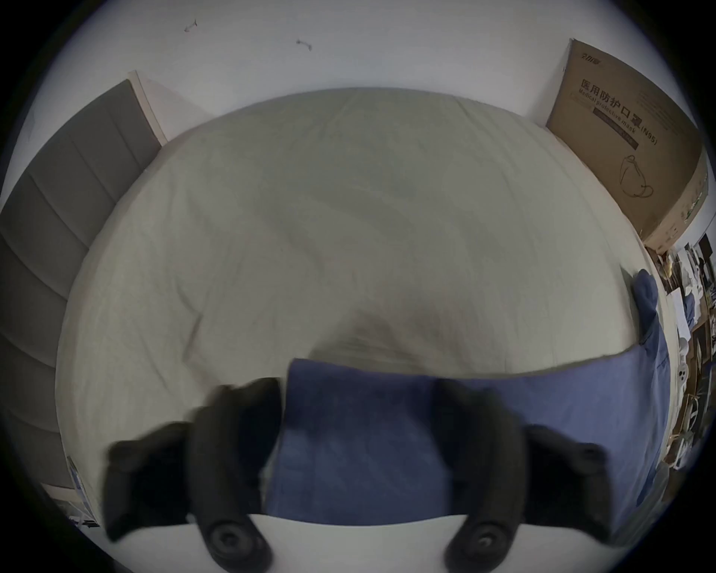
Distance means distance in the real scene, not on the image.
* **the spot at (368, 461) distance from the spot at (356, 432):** 0.020 m
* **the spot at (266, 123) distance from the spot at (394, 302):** 0.431 m
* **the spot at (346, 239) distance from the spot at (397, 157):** 0.143 m
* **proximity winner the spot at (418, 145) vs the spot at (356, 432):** the spot at (356, 432)
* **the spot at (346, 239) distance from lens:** 0.161 m
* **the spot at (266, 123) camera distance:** 0.312 m
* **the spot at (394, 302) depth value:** 0.137 m
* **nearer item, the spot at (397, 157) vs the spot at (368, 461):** the spot at (368, 461)
